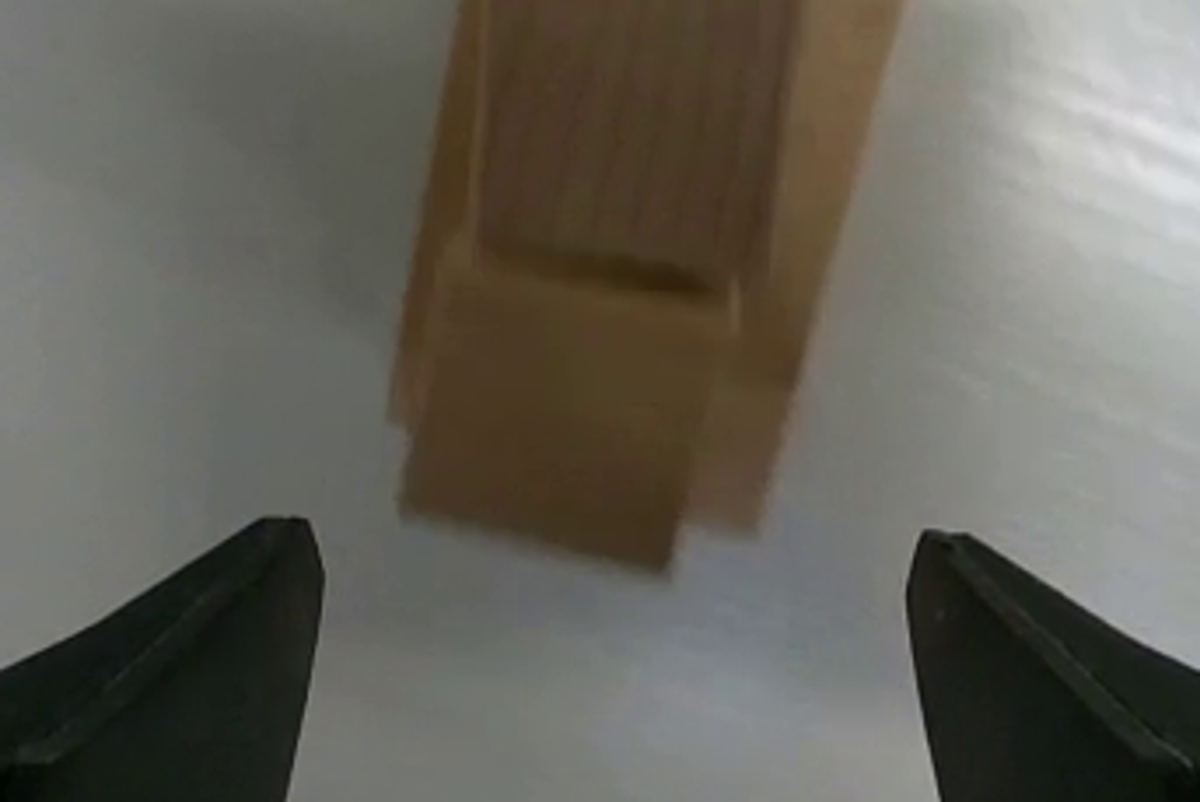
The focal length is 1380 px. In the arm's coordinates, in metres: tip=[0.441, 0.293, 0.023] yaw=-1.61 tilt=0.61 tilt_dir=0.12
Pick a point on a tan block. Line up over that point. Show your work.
Tan block: at (568, 390)
Where the gripper would land: (601, 564)
Gap right in the picture ≈ -0.002 m
Gap up in the picture ≈ 0.021 m
Picture right, in the arm's axes = (cos(yaw), sin(yaw)) = (cos(-1.61), sin(-1.61)) = (-0.039, -0.999)
Picture up, in the arm's axes = (-sin(yaw), cos(yaw)) = (0.999, -0.039)
Move = gap right · picture right + gap up · picture up = -0.002 · (-0.039, -0.999) + 0.021 · (0.999, -0.039) = (0.021, 0.001) m
Target = tip + move = (0.441, 0.293) + (0.021, 0.001) = (0.462, 0.294) m
Distance to move = √(0.021² + 0.001²) = 0.021 m
Already lined up (within 0.02 m)? 0.021 ≥ 0.02, so no
